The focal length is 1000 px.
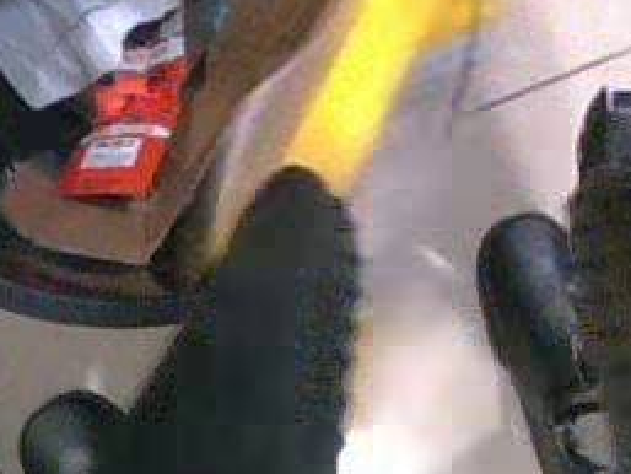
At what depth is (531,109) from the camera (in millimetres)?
637

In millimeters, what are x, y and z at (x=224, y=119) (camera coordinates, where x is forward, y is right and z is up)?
(513, -46, 62)

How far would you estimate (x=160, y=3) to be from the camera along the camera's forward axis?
1.671 feet

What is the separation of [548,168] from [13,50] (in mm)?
335

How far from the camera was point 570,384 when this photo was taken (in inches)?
23.62

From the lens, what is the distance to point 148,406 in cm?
7.2

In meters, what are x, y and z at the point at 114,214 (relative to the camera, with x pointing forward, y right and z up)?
(0.481, -0.095, 0.012)

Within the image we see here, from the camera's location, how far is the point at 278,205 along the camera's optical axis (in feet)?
0.302

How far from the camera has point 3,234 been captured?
411 millimetres

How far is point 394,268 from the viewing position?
0.624m

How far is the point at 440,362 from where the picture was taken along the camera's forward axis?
630 mm

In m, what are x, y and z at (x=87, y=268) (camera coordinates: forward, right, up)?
(0.405, -0.090, -0.012)

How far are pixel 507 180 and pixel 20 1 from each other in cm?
31.3

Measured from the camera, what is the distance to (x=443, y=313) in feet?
2.065
